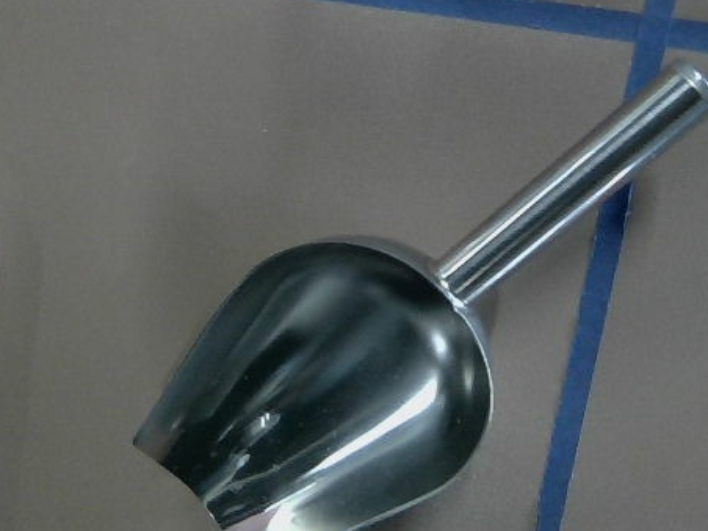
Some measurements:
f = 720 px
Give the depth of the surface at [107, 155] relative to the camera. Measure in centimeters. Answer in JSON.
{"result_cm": 28.8}
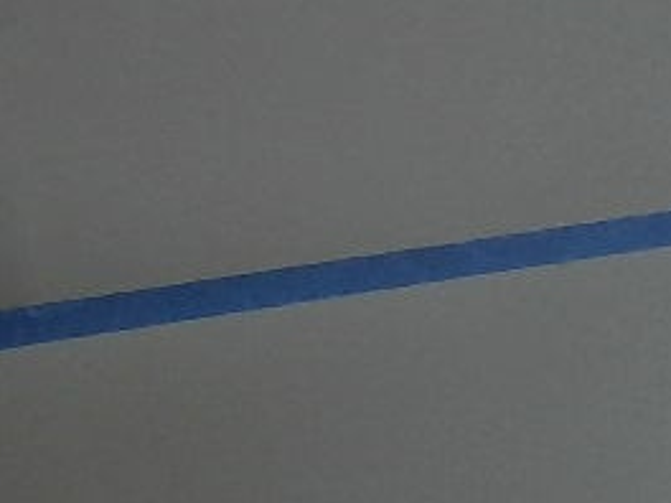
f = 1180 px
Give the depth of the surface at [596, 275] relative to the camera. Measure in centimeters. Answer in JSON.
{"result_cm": 33.2}
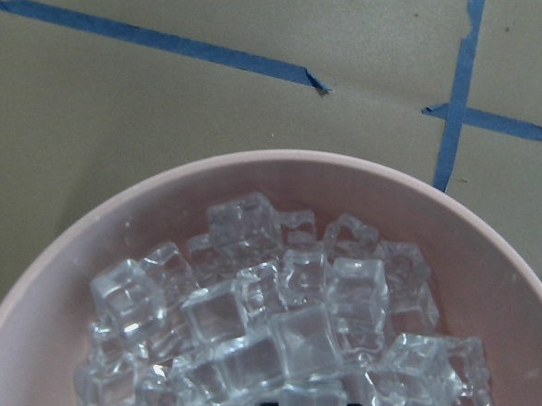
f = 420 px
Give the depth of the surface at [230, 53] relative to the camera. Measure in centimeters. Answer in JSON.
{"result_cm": 24.4}
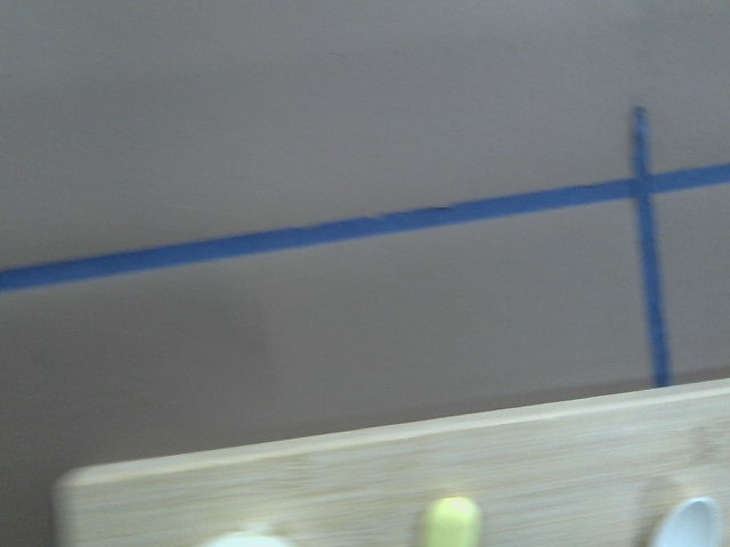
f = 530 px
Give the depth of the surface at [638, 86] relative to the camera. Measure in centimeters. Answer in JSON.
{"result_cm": 26.9}
